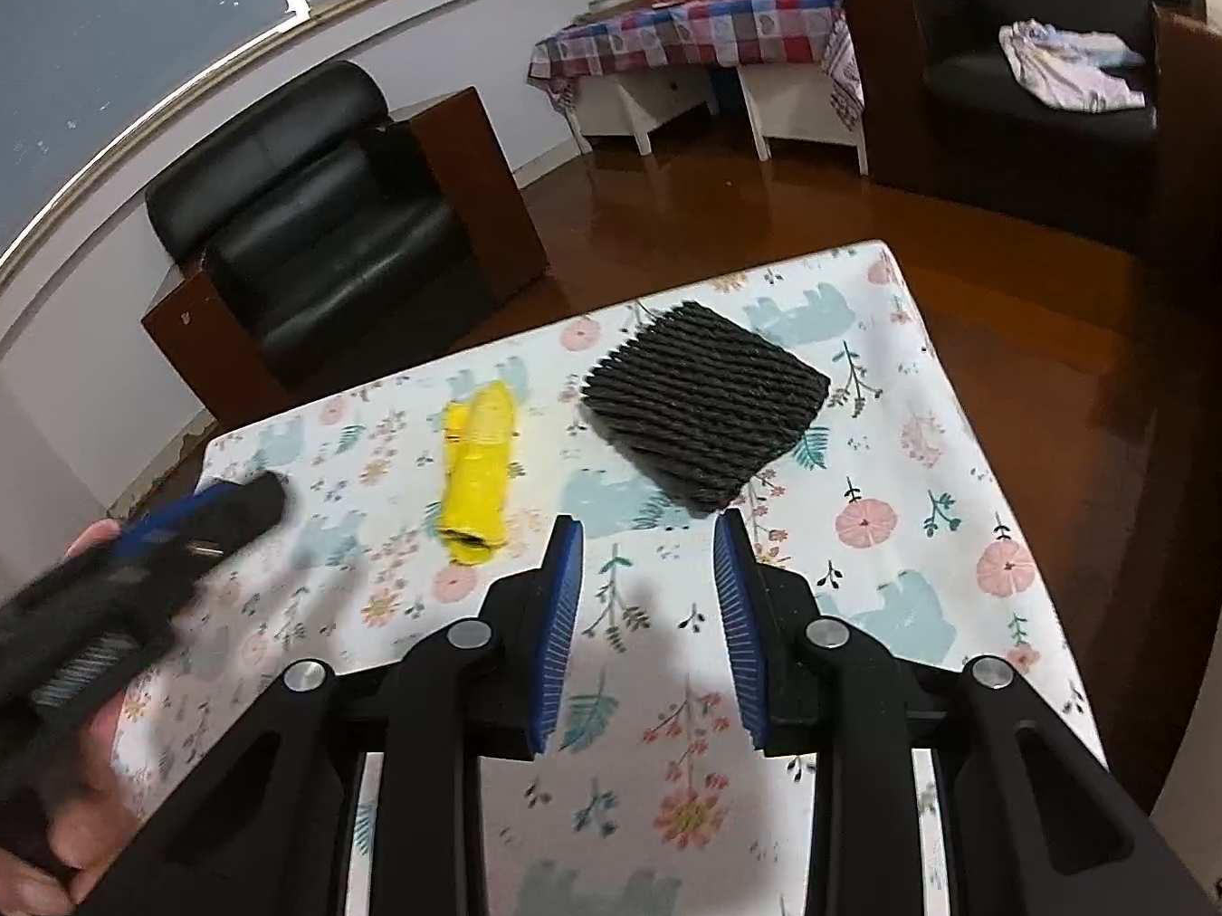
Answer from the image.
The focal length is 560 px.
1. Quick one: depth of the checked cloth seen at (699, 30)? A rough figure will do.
~137 cm
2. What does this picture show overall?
A black gripper with blue-lined jaws reaches over a table covered in a floral and animal print, with a crumpled yellow item and a dark ribbed item on it, in a room with black armchairs.
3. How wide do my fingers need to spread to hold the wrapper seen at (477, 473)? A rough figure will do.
~3 cm
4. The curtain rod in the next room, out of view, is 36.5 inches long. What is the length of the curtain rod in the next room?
36.5 inches
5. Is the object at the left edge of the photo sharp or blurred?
The dark object at the left edge is blurred.
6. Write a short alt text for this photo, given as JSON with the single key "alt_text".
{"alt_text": "Black gripper jaws over a floral-patterned table holding a yellow item and a dark ribbed item"}
